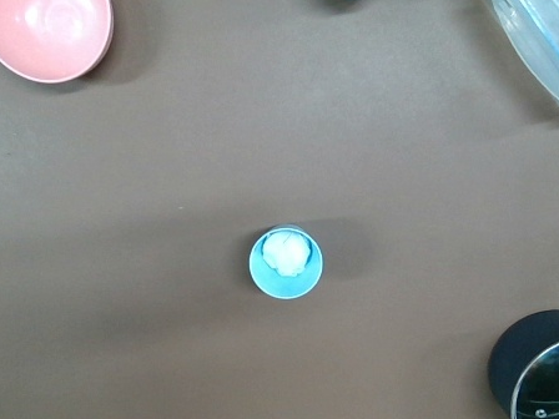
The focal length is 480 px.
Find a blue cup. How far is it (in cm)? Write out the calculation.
Pixel: (268, 277)
Endpoints: (260, 238), (311, 288)
Size in pixels = sqrt((311 - 260)^2 + (288 - 238)^2) = 71 px
True size ≈ 8.4 cm
Distance from the camera = focal length * true size / size in pixels = 480 * 8.4 / 71 = 56.8 cm
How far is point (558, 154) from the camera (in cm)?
55.3
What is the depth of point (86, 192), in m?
0.57
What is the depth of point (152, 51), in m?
0.53
